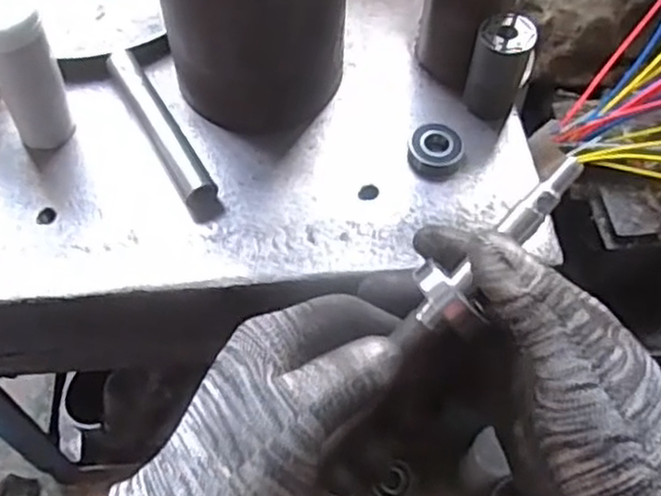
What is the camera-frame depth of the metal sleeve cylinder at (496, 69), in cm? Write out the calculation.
Edges: (515, 13), (485, 122)
Actual span across the line of sight ≈ 8.1 cm
Apparent span = √((515 - 485)² + (122 - 13)²) = 113 px
Focal length ≈ 730 px
Distance = focal length · actual span / apparent span = 730 · 8.1 / 113 = 52.3 cm
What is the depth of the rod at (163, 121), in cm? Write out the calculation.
Edges: (112, 53), (207, 206)
Actual span across the line of sight ≈ 13.3 cm
Apparent span = √((207 - 112)² + (206 - 53)²) = 180 px
Distance = focal length · actual span / apparent span = 730 · 13.3 / 180 = 53.9 cm
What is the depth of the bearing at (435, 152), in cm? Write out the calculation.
Edges: (407, 154), (464, 154)
Actual span across the line of sight ≈ 4.1 cm
Apparent span = 464 - 407 = 57 px
Distance = focal length · actual span / apparent span = 730 · 4.1 / 57 = 52.5 cm
